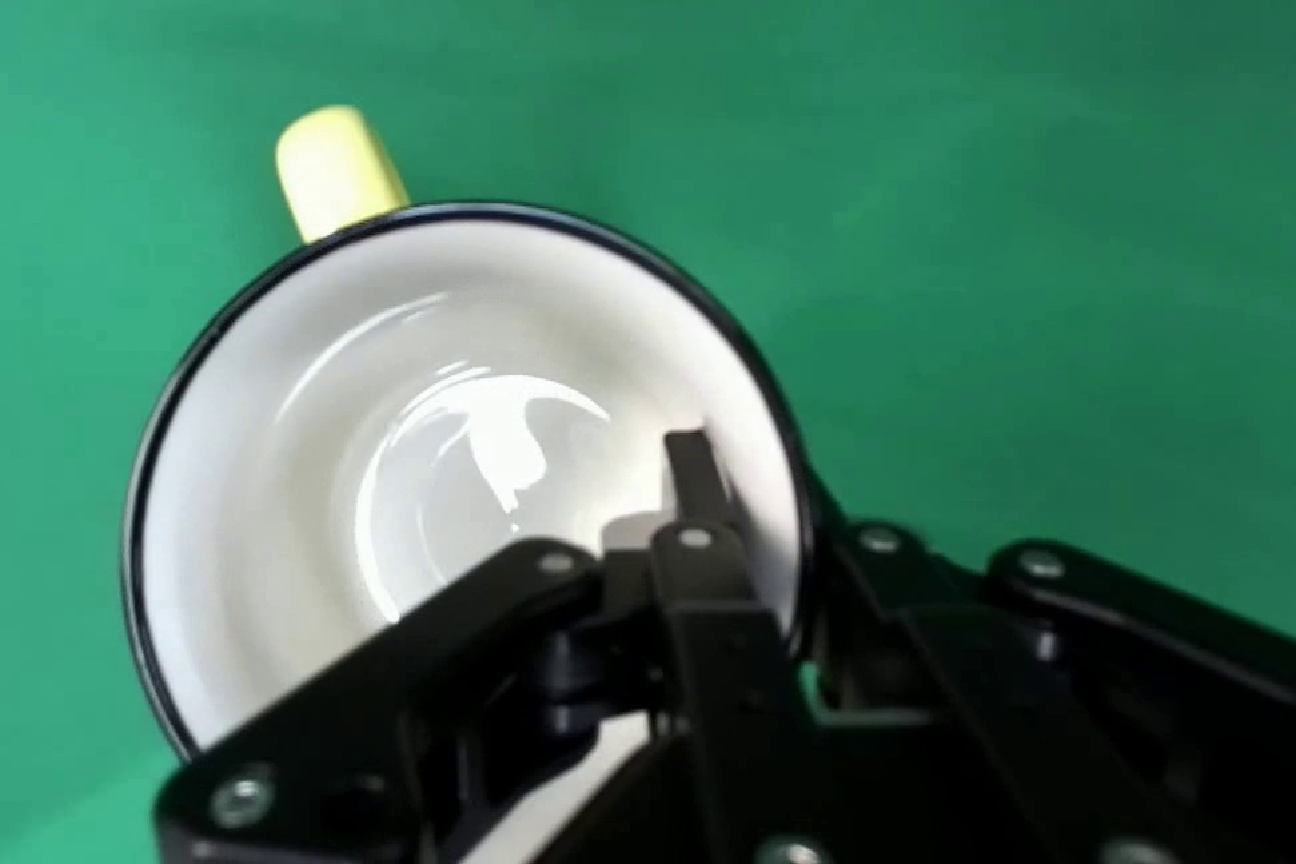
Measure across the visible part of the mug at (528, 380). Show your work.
Actual size ≈ 9.8 cm
Edge pixels: (138, 455), (749, 339)
Apparent size = √((749 − 138)² + (455 − 339)²) = 622 px
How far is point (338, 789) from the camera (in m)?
0.085
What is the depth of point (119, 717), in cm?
30.7
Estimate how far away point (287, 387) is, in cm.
16.5
